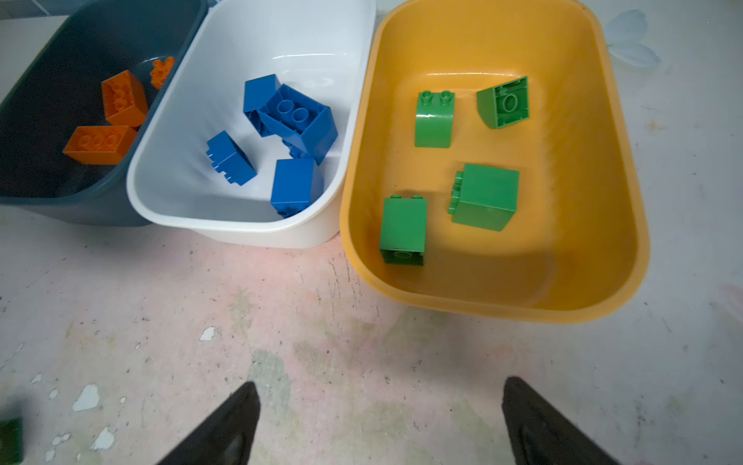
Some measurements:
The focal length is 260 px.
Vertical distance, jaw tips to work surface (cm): 9.9
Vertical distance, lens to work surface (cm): 20.5
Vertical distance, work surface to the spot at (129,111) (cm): 2.4
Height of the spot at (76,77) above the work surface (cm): 4.0
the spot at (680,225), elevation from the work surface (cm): 0.0
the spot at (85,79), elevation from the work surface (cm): 3.4
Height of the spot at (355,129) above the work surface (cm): 6.8
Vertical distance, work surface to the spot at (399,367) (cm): 0.0
